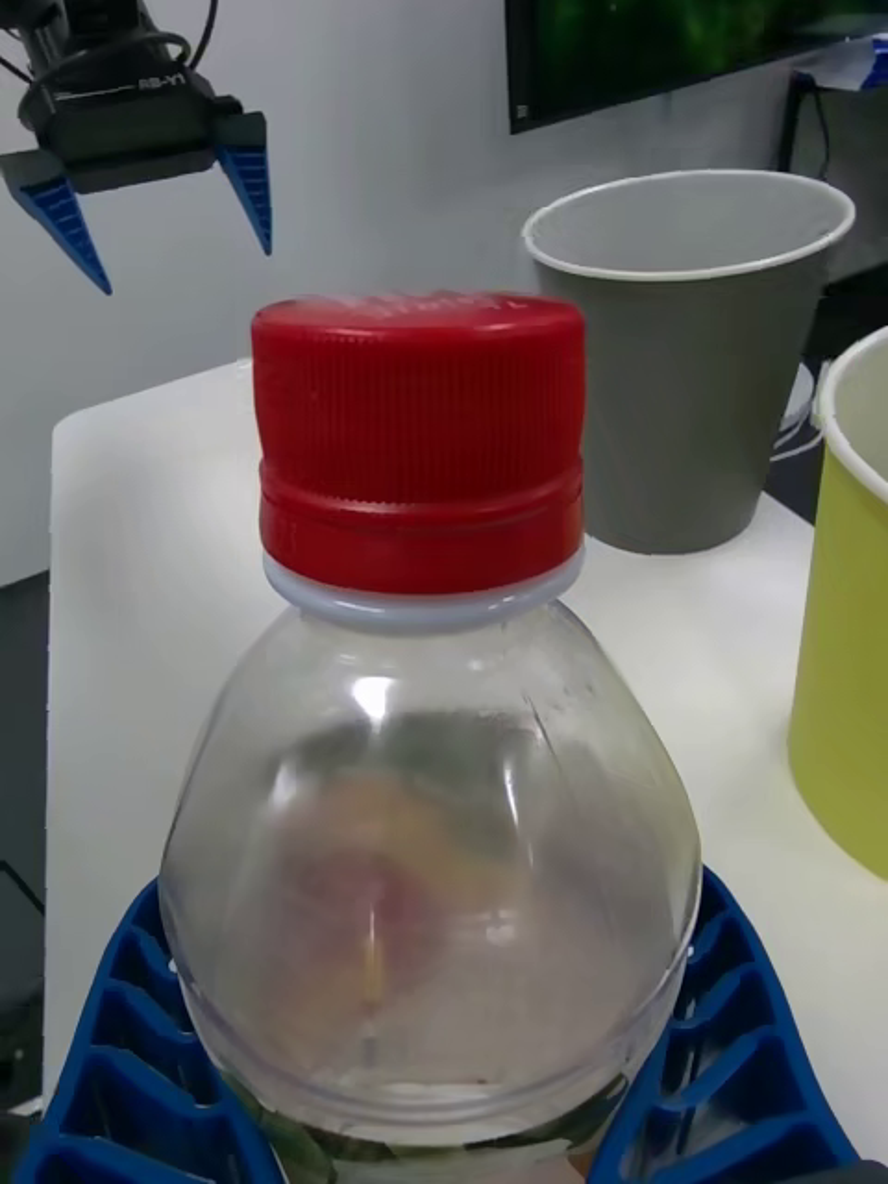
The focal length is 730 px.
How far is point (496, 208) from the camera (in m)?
1.889
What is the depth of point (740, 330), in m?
0.434
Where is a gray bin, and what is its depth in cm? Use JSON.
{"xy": [698, 322], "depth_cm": 42.9}
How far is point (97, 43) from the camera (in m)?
0.456
